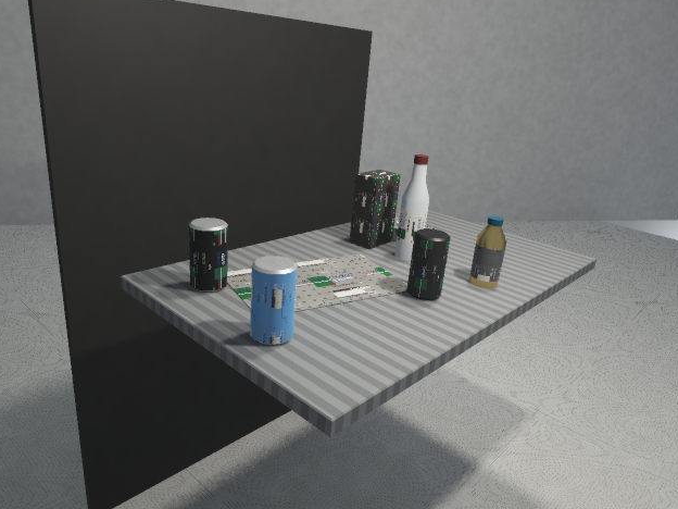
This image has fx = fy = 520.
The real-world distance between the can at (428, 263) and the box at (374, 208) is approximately 0.28 m.
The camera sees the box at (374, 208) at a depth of 1.19 m.
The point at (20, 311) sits 2.44 m from the camera.
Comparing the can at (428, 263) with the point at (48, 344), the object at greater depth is the point at (48, 344).
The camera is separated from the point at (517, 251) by 1.30 m.
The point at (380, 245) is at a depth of 1.26 m.
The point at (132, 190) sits 1.22 m from the camera.
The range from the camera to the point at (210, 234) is 0.89 m.
